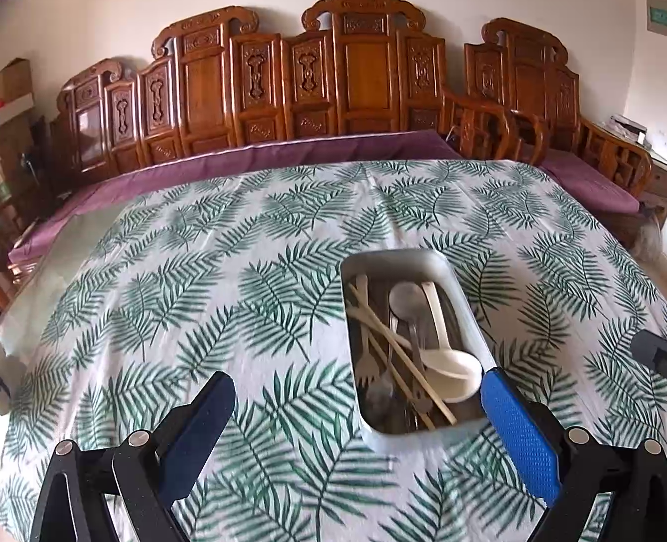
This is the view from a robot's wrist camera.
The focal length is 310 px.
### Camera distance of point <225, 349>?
~0.320 meters

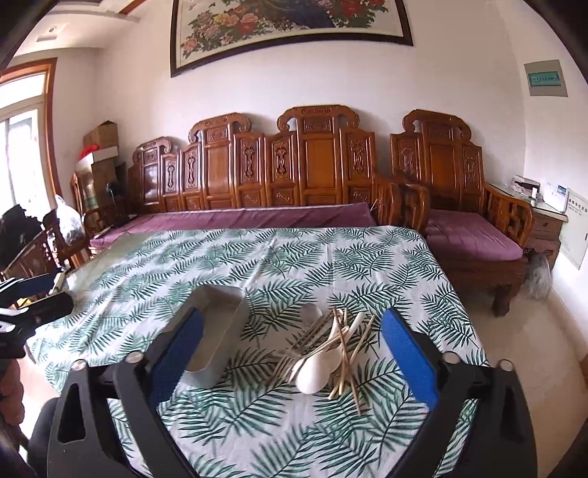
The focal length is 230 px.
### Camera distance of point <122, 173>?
~1.667 meters

